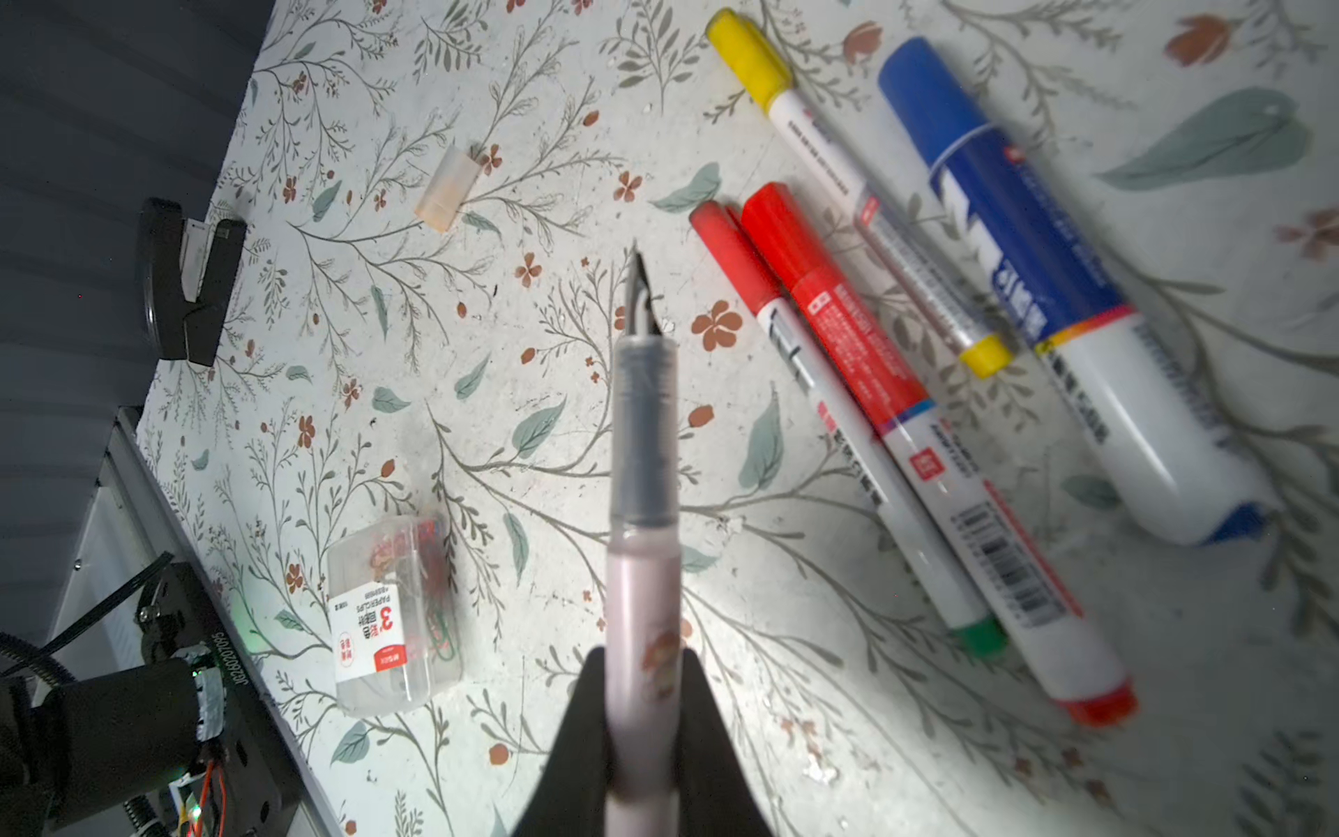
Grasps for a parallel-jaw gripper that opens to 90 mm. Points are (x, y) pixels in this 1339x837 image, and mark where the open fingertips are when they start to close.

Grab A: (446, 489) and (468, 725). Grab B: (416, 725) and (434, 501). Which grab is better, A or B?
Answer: B

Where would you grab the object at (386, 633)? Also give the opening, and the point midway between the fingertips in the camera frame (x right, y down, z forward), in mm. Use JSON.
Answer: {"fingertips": [[403, 501], [414, 723]], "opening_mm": 88, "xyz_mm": [-105, 83, 208]}

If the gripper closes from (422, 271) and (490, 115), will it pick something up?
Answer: Yes

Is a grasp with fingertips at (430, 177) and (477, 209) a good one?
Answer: Yes

